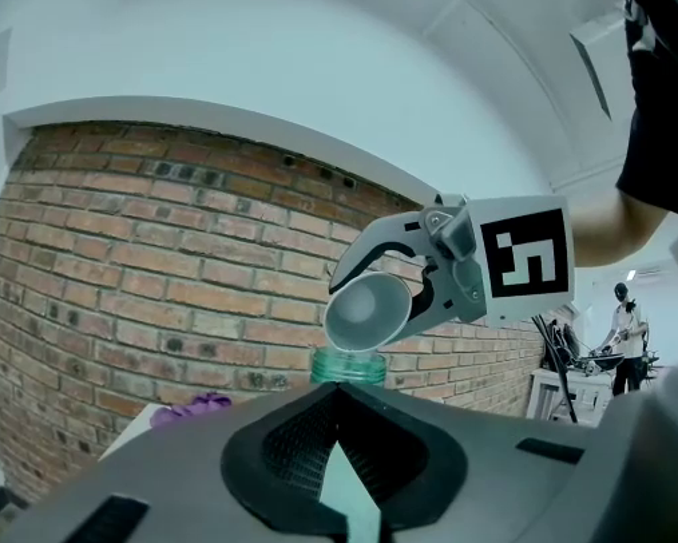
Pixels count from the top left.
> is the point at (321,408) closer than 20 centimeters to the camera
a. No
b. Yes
b
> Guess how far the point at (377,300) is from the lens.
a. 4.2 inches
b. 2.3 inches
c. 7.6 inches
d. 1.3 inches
c
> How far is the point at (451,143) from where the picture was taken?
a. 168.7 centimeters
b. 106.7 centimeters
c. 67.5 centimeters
c
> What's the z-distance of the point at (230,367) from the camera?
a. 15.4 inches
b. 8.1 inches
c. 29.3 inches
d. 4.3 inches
a
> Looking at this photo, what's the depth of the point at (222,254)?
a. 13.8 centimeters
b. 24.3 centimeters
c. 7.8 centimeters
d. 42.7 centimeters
d
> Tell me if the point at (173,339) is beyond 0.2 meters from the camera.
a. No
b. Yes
b
